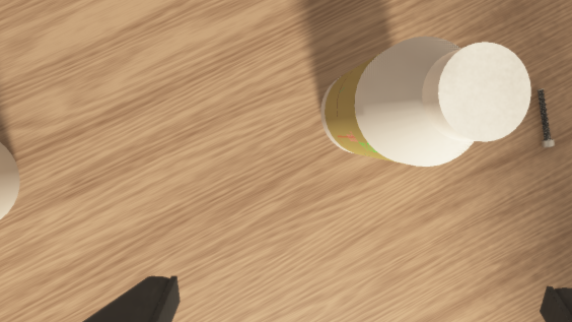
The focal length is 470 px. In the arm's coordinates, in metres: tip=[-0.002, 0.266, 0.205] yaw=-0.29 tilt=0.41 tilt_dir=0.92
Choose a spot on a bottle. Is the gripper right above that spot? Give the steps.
Bottle: pixel (423, 102)
Where the gripper would land: (286, 188)
Gap right in the picture ≈ 0.032 m
Gap up in the picture ≈ 0.046 m
Picture right, in the arm's axes = (cos(yaw), sin(yaw)) = (cos(-0.29), sin(-0.29)) = (0.958, -0.286)
Picture up, in the arm's axes = (-sin(yaw), cos(yaw)) = (0.286, 0.958)
Move = gap right × picture right + gap up × picture up = 0.032 × (0.958, -0.286) + 0.046 × (0.286, 0.958) = (0.044, 0.035) m
Target = tip + move = (-0.002, 0.266) + (0.044, 0.035) = (0.042, 0.301) m
Distance to move = √(0.044² + 0.035²) = 0.056 m
Lined up (within 0.02 m)? 0.056 ≥ 0.02, so no
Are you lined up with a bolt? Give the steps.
Bolt: pixel (545, 121)
Where the gripper would land: (286, 188)
Gap right in the picture ≈ 0.169 m
Gap up in the picture ≈ 0.047 m
Picture right, in the arm's axes = (cos(yaw), sin(yaw)) = (cos(-0.29), sin(-0.29)) = (0.958, -0.286)
Picture up, in the arm's axes = (-sin(yaw), cos(yaw)) = (0.286, 0.958)
Move = gap right × picture right + gap up × picture up = 0.169 × (0.958, -0.286) + 0.047 × (0.286, 0.958) = (0.175, -0.003) m
Target = tip + move = (-0.002, 0.266) + (0.175, -0.003) = (0.173, 0.263) m
Distance to move = √(0.175² + (-0.003)²) = 0.175 m
Lined up (within 0.02 m)? 0.175 ≥ 0.02, so no
